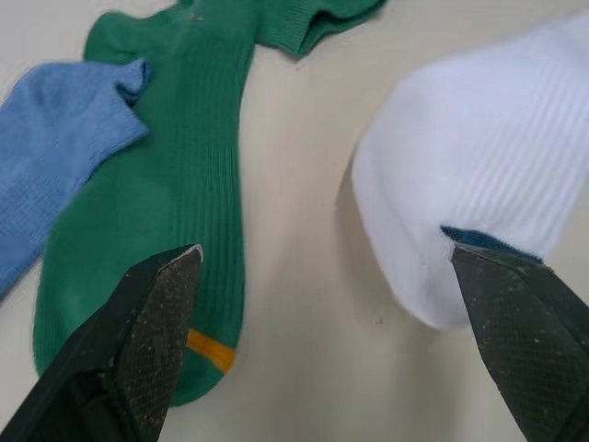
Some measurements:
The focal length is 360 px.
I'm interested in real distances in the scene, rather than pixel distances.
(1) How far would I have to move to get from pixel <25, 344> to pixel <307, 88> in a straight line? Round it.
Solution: 16 centimeters
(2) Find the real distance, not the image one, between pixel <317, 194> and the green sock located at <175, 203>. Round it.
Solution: 6 centimeters
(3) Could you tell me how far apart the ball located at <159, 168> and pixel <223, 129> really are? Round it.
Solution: not in this picture
